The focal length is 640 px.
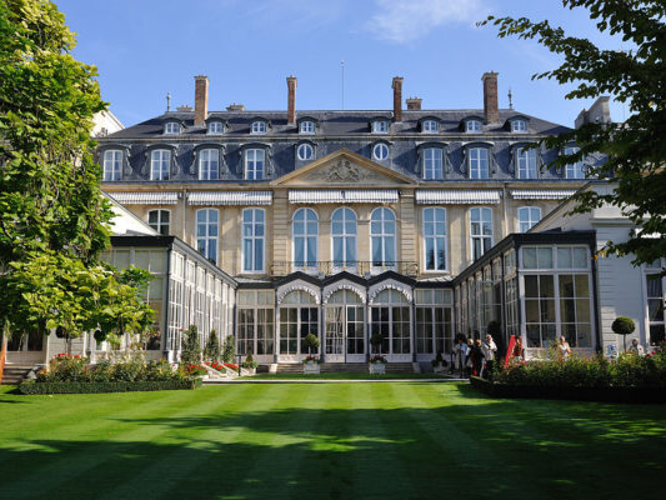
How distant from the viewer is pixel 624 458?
297 inches

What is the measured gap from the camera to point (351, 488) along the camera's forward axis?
20.4 feet

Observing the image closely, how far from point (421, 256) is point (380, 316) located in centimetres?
470

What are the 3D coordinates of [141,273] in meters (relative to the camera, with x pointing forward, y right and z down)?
(13.58, -4.01, 0.48)

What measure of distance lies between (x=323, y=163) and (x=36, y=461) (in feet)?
86.9

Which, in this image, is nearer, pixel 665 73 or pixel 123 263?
pixel 665 73

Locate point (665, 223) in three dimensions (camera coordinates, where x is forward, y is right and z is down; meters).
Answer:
(7.15, 3.72, -0.30)

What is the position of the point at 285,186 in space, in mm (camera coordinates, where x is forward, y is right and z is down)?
(32948, -2423, -3227)

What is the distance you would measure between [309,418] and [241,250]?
22.6 metres

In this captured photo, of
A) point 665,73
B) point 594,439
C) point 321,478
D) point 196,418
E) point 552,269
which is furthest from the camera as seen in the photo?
point 552,269

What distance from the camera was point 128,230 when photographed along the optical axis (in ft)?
84.3

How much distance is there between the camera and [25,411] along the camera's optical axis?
40.4 ft

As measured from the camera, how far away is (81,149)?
12.9 metres

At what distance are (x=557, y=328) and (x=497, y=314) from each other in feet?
9.50

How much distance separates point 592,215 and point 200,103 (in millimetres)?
23750

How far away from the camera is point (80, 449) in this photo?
8.15m

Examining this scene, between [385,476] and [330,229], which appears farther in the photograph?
[330,229]

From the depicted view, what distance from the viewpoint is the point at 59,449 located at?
26.7ft

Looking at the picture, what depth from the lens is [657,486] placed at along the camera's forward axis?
628cm

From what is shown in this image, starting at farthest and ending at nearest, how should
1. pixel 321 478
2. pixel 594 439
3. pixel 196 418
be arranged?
pixel 196 418, pixel 594 439, pixel 321 478

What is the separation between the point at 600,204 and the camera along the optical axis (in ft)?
25.4

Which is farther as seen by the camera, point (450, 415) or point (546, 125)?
point (546, 125)

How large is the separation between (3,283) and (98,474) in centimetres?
562
